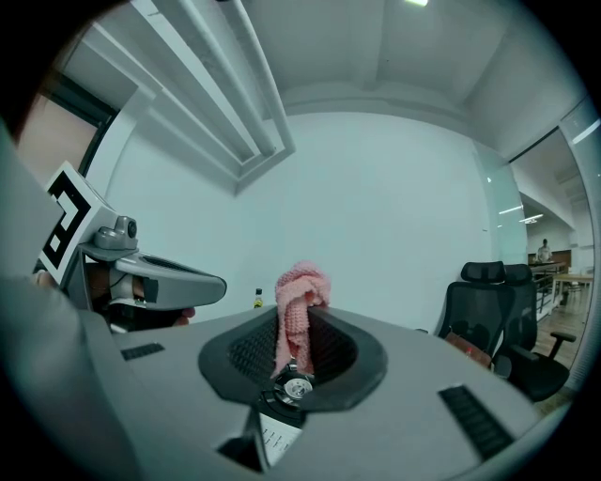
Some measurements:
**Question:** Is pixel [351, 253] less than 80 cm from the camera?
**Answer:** No

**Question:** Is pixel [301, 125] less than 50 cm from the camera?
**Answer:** No

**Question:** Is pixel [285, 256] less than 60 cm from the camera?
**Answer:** No

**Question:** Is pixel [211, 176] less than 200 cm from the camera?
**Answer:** Yes

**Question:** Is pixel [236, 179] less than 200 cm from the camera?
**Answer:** Yes

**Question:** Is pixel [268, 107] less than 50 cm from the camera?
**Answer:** No

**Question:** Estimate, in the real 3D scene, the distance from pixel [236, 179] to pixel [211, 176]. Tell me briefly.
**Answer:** roughly 29.3 cm

